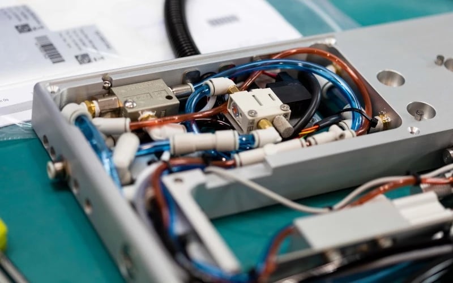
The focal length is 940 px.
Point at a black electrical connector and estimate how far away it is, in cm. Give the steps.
Location: (291, 93)
Edges: (277, 74), (306, 110)
Span in the image = √((306 − 277)² + (110 − 74)²) = 46 px
Physical span ≈ 2.8 cm
Distance from the camera = focal length × physical span / span in the image = 940 × 2.8 / 46 = 57.2 cm
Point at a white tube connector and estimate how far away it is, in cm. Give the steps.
Location: (267, 151)
Edges: (234, 160), (304, 141)
Span in the image = √((304 − 234)² + (160 − 141)²) = 73 px
Physical span ≈ 4.0 cm
Distance from the camera = focal length × physical span / span in the image = 940 × 4.0 / 73 = 51.5 cm
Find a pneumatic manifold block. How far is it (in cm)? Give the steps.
Location: (256, 109)
Edges: (227, 109), (290, 110)
Span in the image = √((290 − 227)² + (110 − 109)²) = 63 px
Physical span ≈ 3.7 cm
Distance from the camera = focal length × physical span / span in the image = 940 × 3.7 / 63 = 55.2 cm
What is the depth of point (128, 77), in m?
0.561
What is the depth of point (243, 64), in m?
0.585
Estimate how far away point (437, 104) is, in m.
0.571
